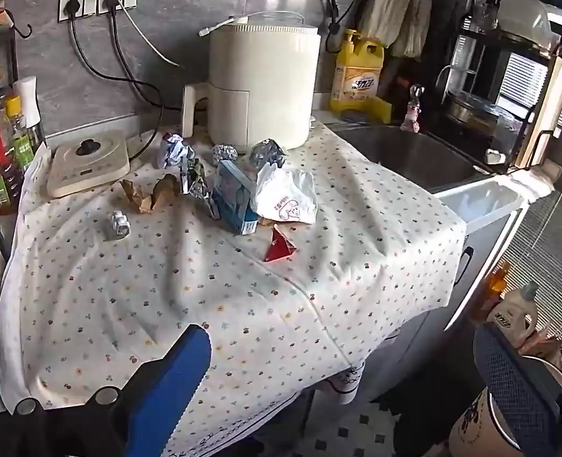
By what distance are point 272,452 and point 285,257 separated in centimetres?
88.0

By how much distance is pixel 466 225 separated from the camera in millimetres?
504

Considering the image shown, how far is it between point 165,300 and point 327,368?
0.799 ft

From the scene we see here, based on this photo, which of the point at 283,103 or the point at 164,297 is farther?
the point at 283,103

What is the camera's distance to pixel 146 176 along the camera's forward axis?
1.776 feet

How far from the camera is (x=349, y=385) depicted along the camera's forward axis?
502 millimetres

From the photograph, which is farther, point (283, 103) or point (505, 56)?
point (505, 56)

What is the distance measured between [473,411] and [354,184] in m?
0.527

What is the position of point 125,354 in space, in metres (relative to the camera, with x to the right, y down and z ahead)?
(-0.157, 0.120, 0.286)

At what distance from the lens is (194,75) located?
2.255 ft

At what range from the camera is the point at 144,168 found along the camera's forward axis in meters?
0.555

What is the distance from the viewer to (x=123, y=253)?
1.309ft

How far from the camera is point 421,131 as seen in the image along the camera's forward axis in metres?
0.816

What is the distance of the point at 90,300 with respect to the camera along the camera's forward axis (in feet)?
1.094

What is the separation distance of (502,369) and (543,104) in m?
0.733

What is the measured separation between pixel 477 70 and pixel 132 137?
0.966 m

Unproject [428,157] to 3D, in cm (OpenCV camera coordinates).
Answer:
(38.8, -19.4, 81.5)

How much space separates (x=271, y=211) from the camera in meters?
0.409

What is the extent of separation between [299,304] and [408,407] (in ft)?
3.334

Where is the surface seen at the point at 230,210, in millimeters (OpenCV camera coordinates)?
(-69, -25, 445)

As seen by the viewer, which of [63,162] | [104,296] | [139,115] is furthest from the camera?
[139,115]

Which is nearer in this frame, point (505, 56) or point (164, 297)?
point (164, 297)

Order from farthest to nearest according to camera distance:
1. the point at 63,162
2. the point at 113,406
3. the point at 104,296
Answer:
1. the point at 63,162
2. the point at 104,296
3. the point at 113,406
